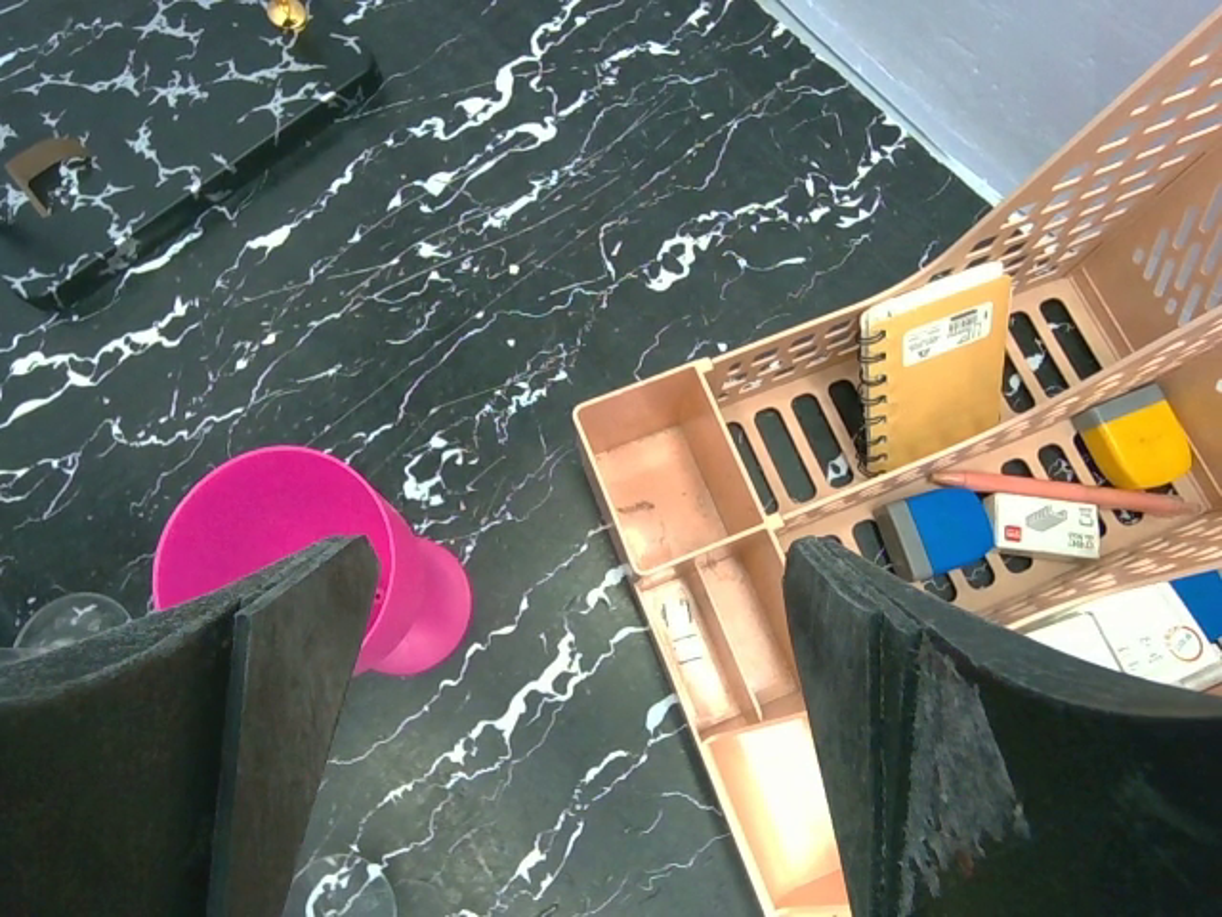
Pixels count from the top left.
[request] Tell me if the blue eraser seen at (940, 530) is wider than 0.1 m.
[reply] no
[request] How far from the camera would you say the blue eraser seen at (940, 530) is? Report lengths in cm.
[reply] 39.1 cm
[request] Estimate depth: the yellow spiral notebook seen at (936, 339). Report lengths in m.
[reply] 0.371 m
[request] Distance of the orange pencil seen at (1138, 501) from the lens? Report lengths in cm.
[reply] 40.6 cm
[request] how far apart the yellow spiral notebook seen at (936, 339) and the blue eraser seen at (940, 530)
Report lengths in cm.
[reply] 9.9 cm
